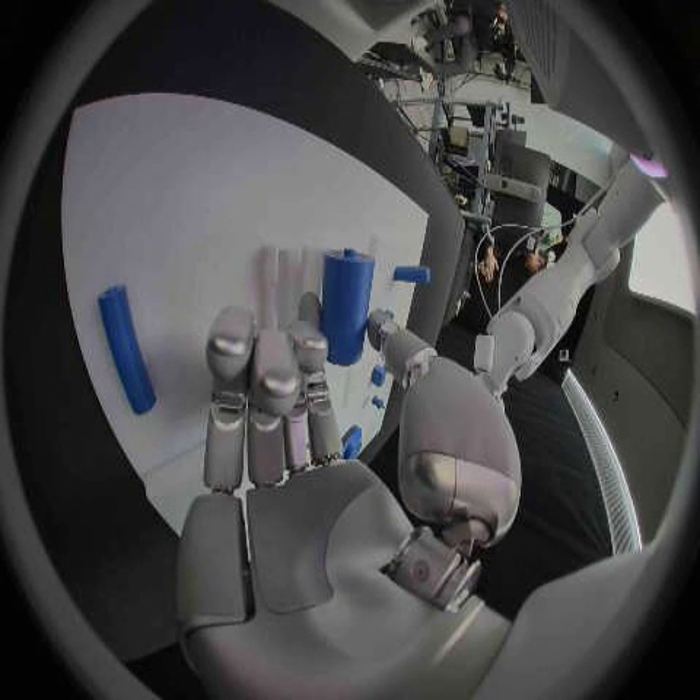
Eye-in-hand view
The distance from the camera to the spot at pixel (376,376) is 275 mm.
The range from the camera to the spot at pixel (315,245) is 139 mm.
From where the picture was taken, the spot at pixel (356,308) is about 123 mm away.
